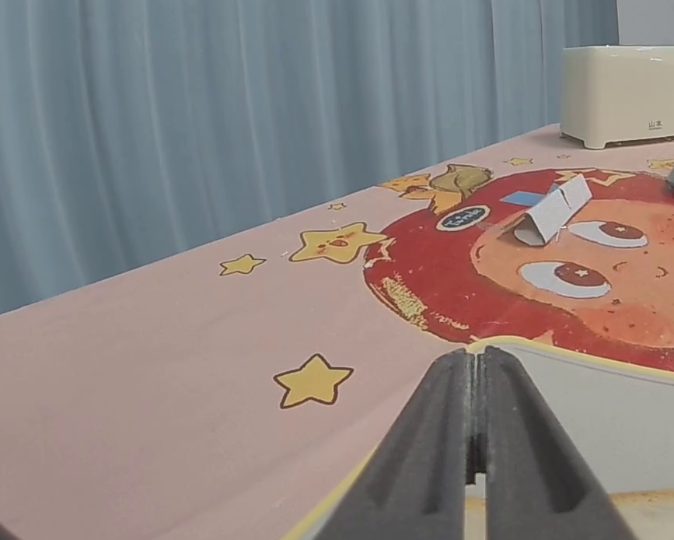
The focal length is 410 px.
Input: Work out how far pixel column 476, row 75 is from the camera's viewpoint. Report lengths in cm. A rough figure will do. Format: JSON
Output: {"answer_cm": 121}
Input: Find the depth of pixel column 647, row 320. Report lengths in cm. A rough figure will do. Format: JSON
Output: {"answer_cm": 18}
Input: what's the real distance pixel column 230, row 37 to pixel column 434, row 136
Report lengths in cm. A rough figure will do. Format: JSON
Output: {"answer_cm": 68}
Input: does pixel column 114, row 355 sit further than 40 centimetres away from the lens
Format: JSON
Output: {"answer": false}
